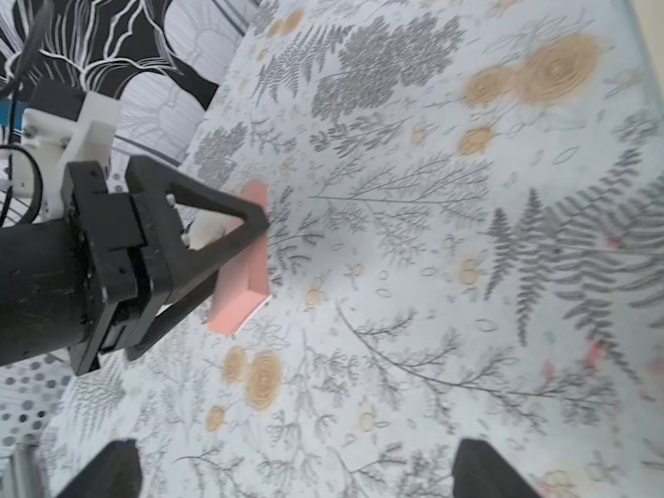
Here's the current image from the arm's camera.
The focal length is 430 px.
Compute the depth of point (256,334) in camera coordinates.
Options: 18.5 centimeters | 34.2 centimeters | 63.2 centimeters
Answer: 34.2 centimeters
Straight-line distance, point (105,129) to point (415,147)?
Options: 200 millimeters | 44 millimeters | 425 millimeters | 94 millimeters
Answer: 200 millimeters
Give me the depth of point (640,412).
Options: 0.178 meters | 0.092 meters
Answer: 0.178 meters
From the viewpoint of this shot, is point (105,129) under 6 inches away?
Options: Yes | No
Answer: No
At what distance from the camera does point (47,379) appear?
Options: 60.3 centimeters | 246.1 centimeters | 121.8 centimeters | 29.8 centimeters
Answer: 60.3 centimeters
